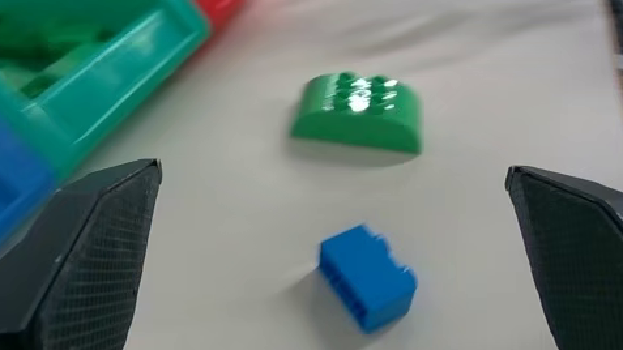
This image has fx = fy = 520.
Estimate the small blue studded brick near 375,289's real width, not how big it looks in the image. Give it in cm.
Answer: The small blue studded brick near 375,289: about 2.3 centimeters.
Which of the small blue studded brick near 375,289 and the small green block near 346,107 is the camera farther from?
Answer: The small green block is further away.
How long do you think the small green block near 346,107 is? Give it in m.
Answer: Around 0.058 meters, longest side.
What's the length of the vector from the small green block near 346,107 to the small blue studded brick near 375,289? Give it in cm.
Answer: 9.7 centimeters
